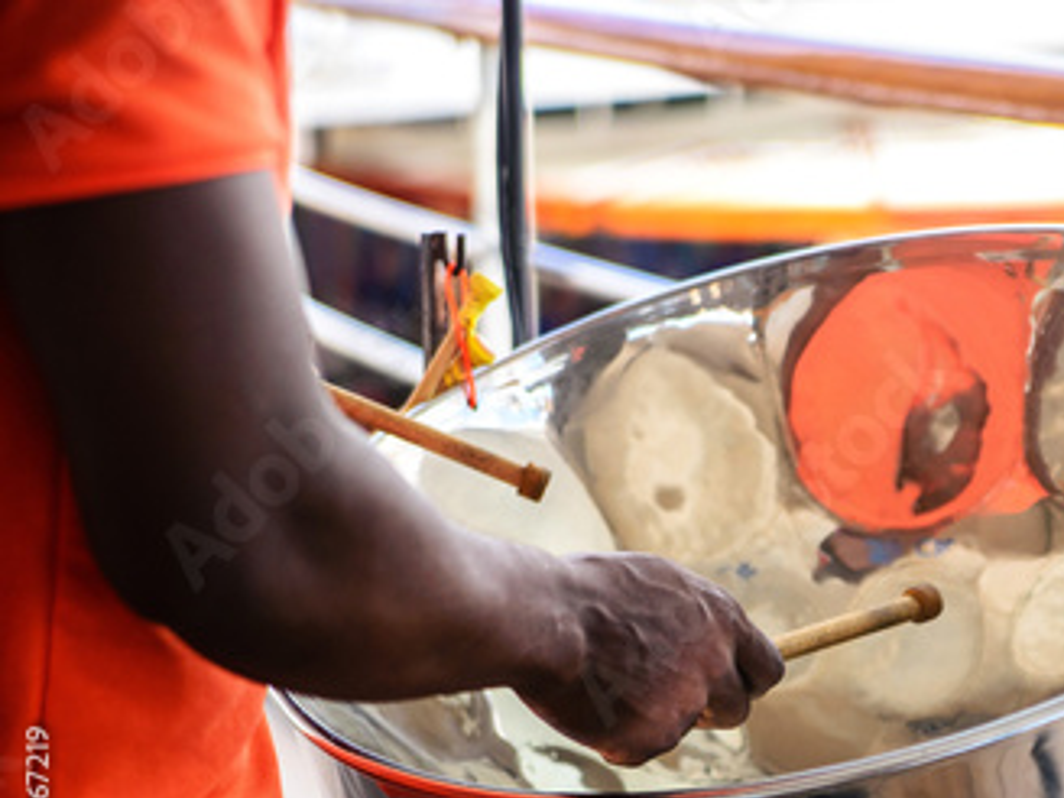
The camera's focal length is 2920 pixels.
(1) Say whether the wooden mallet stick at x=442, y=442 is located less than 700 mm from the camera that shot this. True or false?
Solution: False.
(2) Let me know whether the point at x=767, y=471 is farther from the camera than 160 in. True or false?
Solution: False.
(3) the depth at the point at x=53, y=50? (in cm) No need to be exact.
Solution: Somewhere near 113 cm.
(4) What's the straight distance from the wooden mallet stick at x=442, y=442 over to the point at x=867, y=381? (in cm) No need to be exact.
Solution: approx 39 cm
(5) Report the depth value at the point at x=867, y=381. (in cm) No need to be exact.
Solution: Approximately 190 cm.
